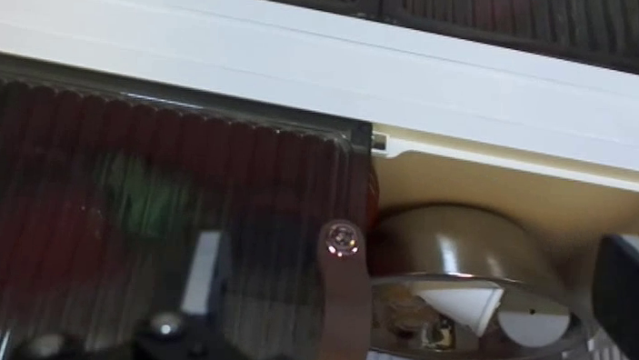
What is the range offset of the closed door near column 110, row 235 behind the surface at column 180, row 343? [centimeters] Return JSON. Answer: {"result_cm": 17.7}
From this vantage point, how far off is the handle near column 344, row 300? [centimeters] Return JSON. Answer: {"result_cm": 27.5}
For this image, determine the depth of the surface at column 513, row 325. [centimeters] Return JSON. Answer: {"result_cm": 43.5}
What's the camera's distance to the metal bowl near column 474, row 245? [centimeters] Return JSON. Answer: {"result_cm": 42.0}
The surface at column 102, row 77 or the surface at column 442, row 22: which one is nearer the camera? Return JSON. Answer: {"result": "surface at column 102, row 77"}
